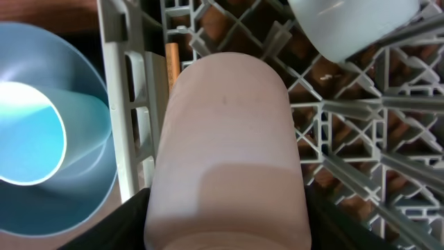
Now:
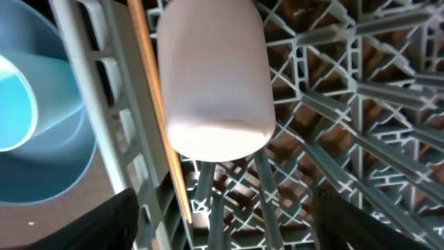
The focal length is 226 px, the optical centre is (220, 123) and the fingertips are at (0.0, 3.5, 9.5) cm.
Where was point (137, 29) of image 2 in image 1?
[170, 79]
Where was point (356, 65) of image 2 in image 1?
[381, 135]
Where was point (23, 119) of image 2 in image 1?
[52, 154]
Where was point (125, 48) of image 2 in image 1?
[157, 98]
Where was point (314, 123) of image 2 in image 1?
[333, 186]
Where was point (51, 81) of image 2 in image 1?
[83, 118]
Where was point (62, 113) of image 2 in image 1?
[88, 147]
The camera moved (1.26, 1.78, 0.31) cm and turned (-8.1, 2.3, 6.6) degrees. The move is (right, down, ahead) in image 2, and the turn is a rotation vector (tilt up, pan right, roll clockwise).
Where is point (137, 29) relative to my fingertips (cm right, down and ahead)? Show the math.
Match in image 1: (170, 79)
Lens distortion: small
Without the rotation = (170, 79) rotated by (8.1, -2.3, -6.6) degrees = (151, 51)
Shift in y = 51 − 29 = 22 px
Pixels from centre = 51 − 123 = -72 px
Depth = (focal length × move down − pixels from centre × move ahead) ÷ shift = (226 × 1.78 − (-72) × 0.31) ÷ 22 = (402.28 − (-22.32)) ÷ 22 = 424.6 ÷ 22 = 19.3 cm
Right of the camera = (x − centre x) × depth ÷ focal length = (137 − 220) × 19.3 ÷ 226 = -7.1 cm
Down from the camera = (y − centre y) × depth ÷ focal length = (29 − 123) × 19.3 ÷ 226 = -8.0 cm
Offset = (right, down, depth) − fingertips = (-7.1, -8.0, 19.3) − (0.0, 3.5, 9.5) = (-7.1, -11.5, 9.8) cm
Between the fingers? no
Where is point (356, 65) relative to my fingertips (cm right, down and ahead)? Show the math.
Match in image 1: (381, 135)
Lens distortion: small
Without the rotation = (381, 135) rotated by (8.1, -2.3, -6.6) degrees = (367, 85)
Shift in y = 85 − 65 = 20 px
Pixels from centre = 85 − 123 = -38 px
Depth = (focal length × move down − pixels from centre × move ahead) ÷ shift = (226 × 1.78 − (-38) × 0.31) ÷ 20 = (402.28 − (-11.78)) ÷ 20 = 414.06 ÷ 20 = 20.7 cm
Right of the camera ≈ 12.6 cm
Down from the camera ≈ -5.4 cm
Offset = (right, down, depth) − fingertips = (12.6, -5.4, 20.7) − (0.0, 3.5, 9.5) = (12.6, -8.9, 11.2) cm
Between the fingers? no
